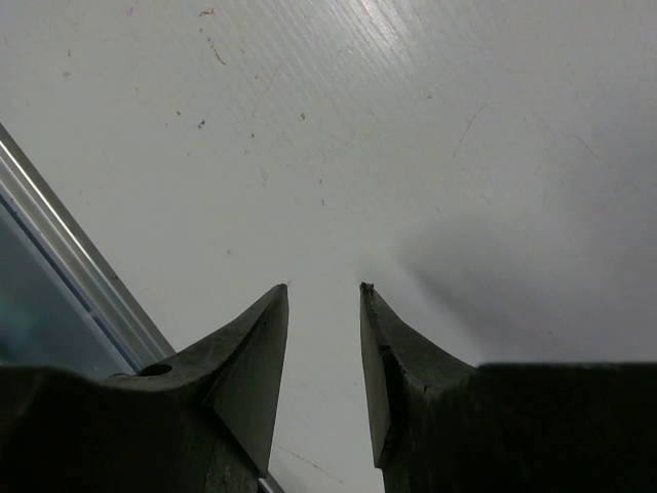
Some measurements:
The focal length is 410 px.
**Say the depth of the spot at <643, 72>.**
114 mm

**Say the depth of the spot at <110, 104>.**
235 mm

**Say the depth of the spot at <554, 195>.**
140 mm

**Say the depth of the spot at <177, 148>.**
224 mm

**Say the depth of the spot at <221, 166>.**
214 mm

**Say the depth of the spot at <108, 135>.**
249 mm

